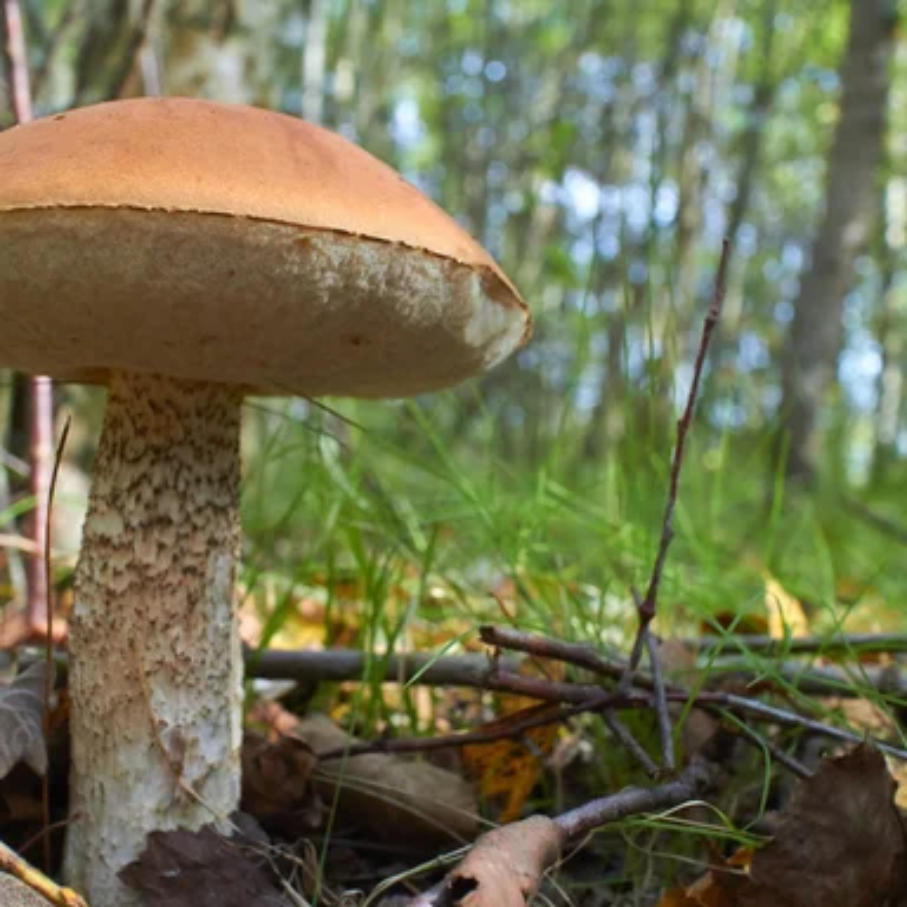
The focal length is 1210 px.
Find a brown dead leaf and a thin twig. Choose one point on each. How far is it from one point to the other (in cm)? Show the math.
Brown dead leaf: at (832, 853), depth ≈ 18.7 cm
Thin twig: at (48, 643), depth ≈ 20.9 cm
Gap across the image ≈ 13.1 cm
Depth gap = 20.9 − 18.7 = 2.2 cm
Total distance = √(gap across the image² + depth gap²) = √(13.1² + 2.2²) = 13.3 cm
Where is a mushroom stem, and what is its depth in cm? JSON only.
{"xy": [157, 629], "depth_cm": 21.9}
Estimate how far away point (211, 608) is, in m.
0.224
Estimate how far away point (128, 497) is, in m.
0.221
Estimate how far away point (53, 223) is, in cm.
16.8
